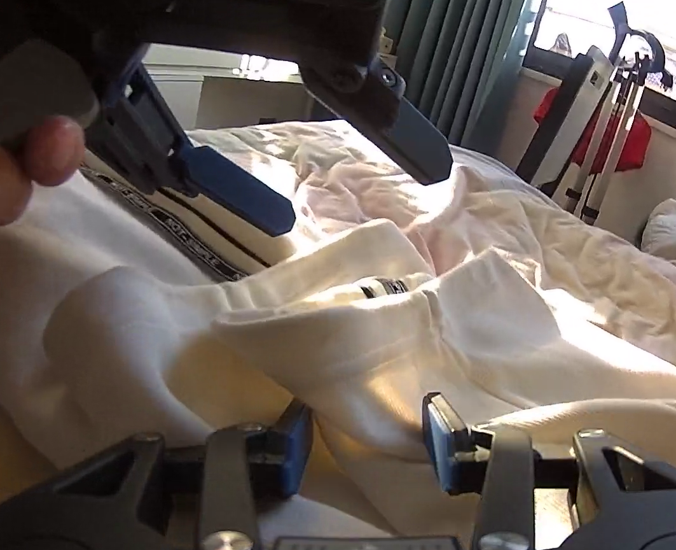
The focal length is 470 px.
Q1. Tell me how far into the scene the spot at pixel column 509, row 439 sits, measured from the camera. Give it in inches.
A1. That's 3.4 in.

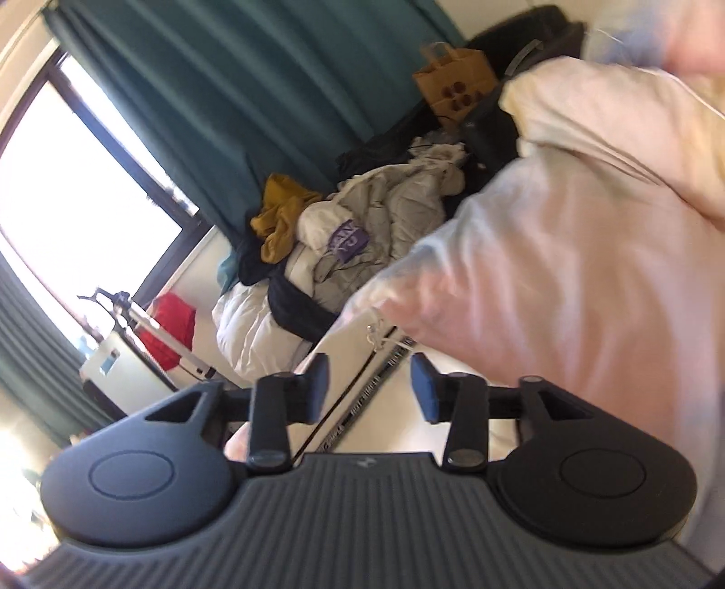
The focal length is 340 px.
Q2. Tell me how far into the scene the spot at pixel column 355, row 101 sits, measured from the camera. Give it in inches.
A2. That's 48.9 in.

